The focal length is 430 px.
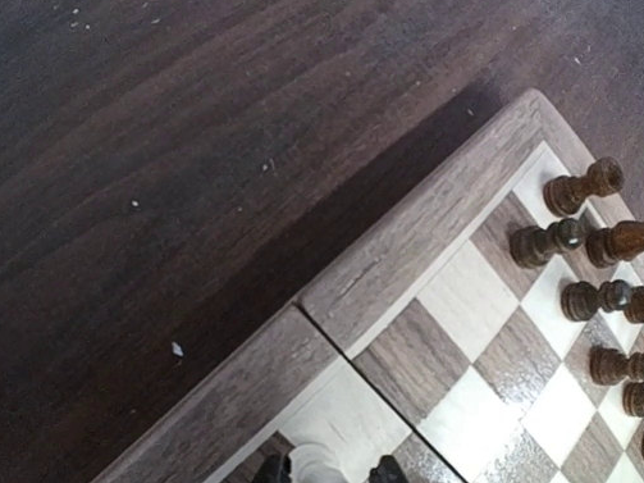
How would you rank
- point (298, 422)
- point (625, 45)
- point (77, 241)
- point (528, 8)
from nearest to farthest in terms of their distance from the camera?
point (298, 422) < point (77, 241) < point (528, 8) < point (625, 45)

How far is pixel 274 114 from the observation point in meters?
0.164

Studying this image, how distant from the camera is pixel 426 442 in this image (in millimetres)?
123

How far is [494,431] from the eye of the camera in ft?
0.422

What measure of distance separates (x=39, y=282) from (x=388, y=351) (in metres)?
0.122

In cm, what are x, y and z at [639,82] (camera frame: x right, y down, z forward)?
(22.4, -11.4, 23.5)

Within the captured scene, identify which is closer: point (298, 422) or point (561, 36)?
point (298, 422)

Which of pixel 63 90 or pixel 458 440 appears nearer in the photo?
pixel 458 440

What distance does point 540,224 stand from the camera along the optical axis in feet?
0.496

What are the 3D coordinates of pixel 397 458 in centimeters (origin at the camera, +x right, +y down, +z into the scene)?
(2.3, 6.6, 12.0)

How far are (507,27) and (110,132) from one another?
210 millimetres

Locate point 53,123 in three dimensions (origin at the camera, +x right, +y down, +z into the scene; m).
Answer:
(-0.105, -0.047, 0.143)

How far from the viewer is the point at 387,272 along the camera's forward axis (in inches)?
5.20

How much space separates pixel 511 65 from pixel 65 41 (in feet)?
0.710

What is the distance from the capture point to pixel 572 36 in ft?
0.735

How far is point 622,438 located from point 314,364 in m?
0.142

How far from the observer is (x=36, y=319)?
0.418ft

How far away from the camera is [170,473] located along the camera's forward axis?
0.105m

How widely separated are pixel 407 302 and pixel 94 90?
0.143 m

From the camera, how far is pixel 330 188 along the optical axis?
0.162 meters

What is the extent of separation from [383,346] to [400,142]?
8.7cm

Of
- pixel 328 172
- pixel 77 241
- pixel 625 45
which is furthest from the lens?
pixel 625 45

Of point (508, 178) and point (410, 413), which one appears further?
point (508, 178)
